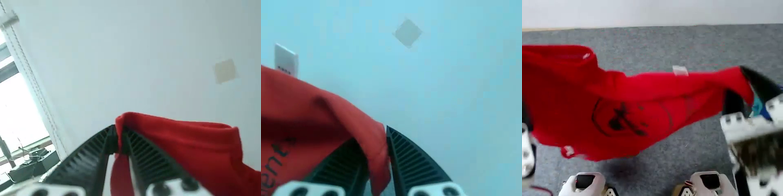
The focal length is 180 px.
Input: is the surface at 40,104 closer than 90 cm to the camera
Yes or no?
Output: Yes
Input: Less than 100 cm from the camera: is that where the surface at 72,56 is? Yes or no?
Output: Yes
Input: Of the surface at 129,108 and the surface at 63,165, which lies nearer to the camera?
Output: The surface at 63,165 is closest.
